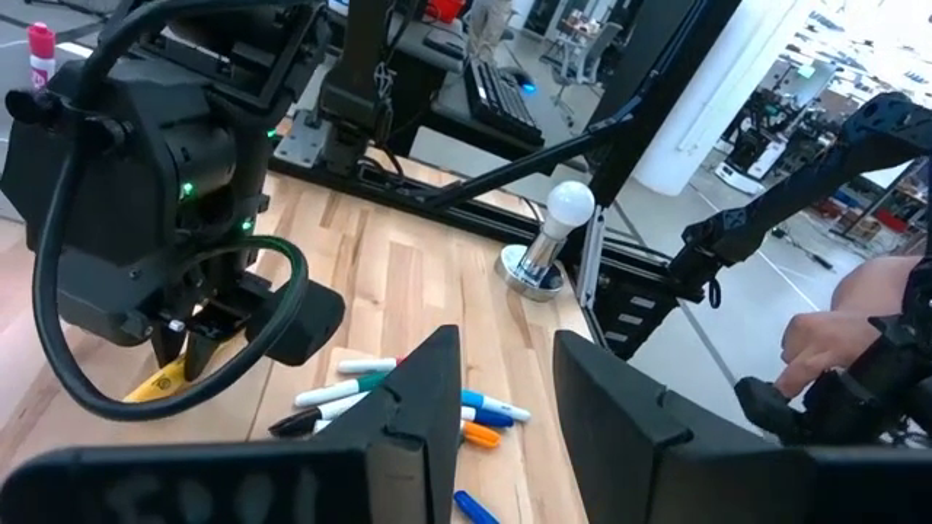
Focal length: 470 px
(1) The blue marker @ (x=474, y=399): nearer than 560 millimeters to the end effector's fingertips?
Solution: yes
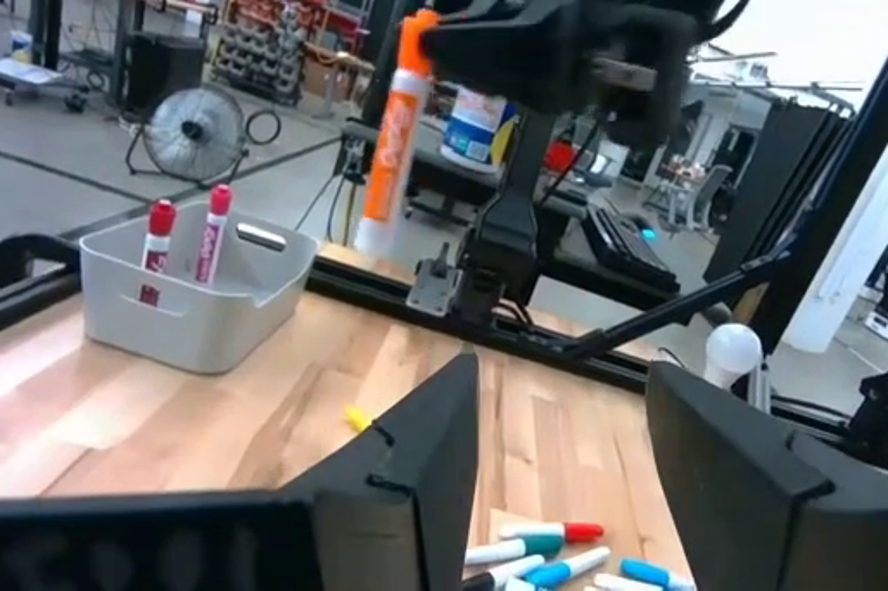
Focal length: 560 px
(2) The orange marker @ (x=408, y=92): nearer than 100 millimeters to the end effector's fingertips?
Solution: no
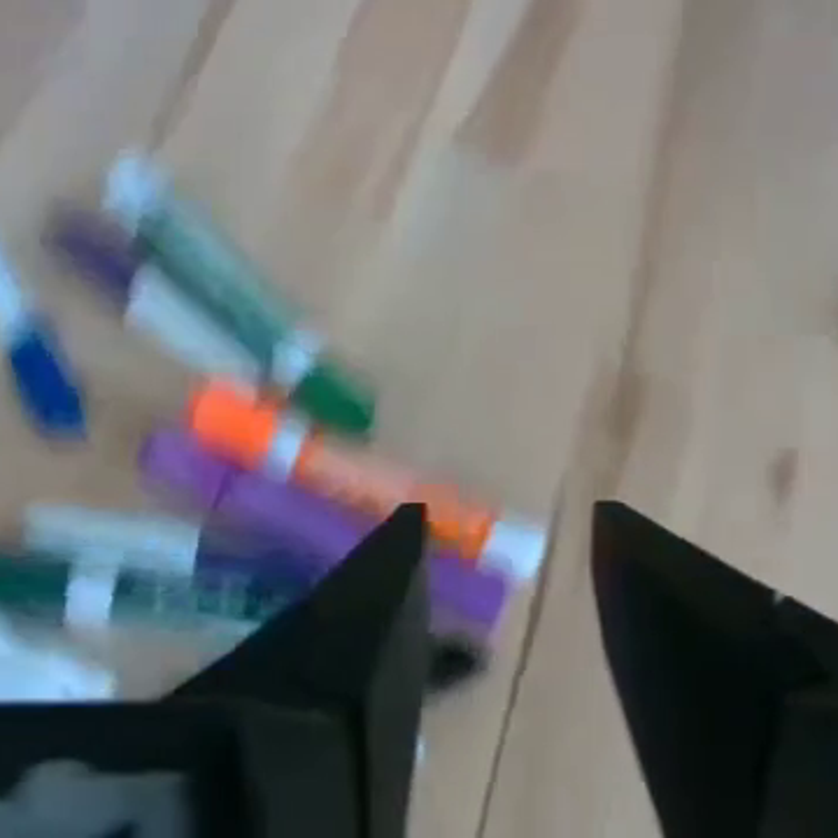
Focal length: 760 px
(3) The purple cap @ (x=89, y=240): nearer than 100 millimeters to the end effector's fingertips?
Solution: no
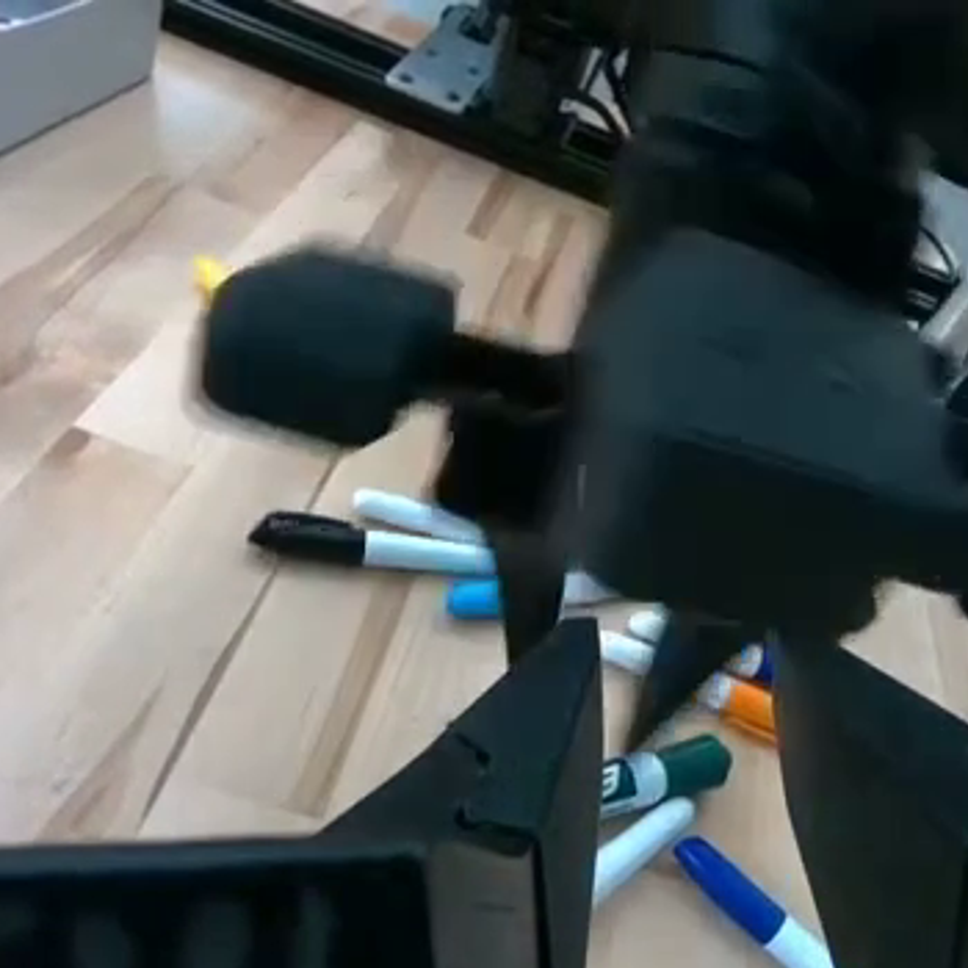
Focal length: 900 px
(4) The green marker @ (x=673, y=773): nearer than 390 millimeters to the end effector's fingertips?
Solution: yes
